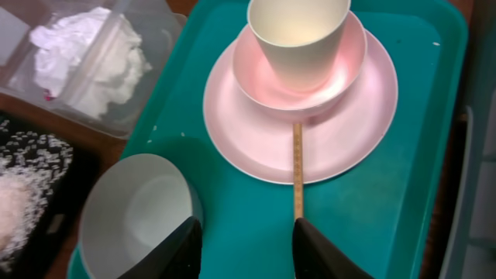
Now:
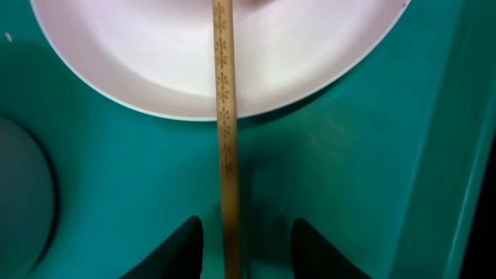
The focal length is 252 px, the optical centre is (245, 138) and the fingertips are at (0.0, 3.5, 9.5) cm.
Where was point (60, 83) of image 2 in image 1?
[209, 160]
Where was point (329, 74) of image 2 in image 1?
[349, 163]
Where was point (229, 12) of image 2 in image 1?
[300, 129]
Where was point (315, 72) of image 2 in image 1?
[342, 161]
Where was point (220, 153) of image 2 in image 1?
[294, 199]
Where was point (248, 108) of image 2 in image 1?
[307, 178]
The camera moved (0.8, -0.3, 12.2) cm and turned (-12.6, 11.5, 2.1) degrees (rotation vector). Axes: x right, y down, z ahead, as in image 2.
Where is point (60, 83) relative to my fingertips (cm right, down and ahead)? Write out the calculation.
Match in image 1: (209, 160)
Lens distortion: small
Corrected for the turn = (209, 160) rotated by (12.6, -11.5, -2.1) degrees = (154, 106)
Shift in x = 154 - 60 = 94 px
Pixels from centre = 154 - 245 = -91 px
Depth = (focal length * move right - pixels from centre * move ahead) / shift = (252 * 0.8 - (-91) * 12.2) / 94 = (201.6 - (-1110.2)) / 94 = 1311.8 / 94 = 14.0 cm
Right of the camera = (x - centre x) * depth / focal length = (60 - 245) * 14.0 / 252 = -10.3 cm
Down from the camera = (y - centre y) * depth / focal length = (83 - 138) * 14.0 / 252 = -3.1 cm
From the fingertips = (right, down, depth) - fingertips = (-10.3, -3.1, 14.0) - (0.0, 3.5, 9.5) = (-10.3, -6.6, 4.5) cm
If I closed now, would that point be between the fingertips? no
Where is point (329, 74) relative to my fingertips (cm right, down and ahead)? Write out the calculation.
Match in image 1: (349, 163)
Lens distortion: small
Corrected for the turn = (349, 163) rotated by (12.6, -11.5, -2.1) degrees = (294, 105)
Shift in x = 294 - 329 = -35 px
Pixels from centre = 294 - 245 = 49 px
Depth = (focal length * move right - pixels from centre * move ahead) / shift = (252 * 0.8 - 49 * 12.2) / (-35) = (201.6 - 597.8) / (-35) = -396.2 / (-35) = 11.3 cm
Right of the camera = (x - centre x) * depth / focal length = (329 - 245) * 11.3 / 252 = 3.8 cm
Down from the camera = (y - centre y) * depth / focal length = (74 - 138) * 11.3 / 252 = -2.9 cm
From the fingertips = (right, down, depth) - fingertips = (3.8, -2.9, 11.3) - (0.0, 3.5, 9.5) = (3.8, -6.4, 1.8) cm
If I closed now, would that point be between the fingertips? no
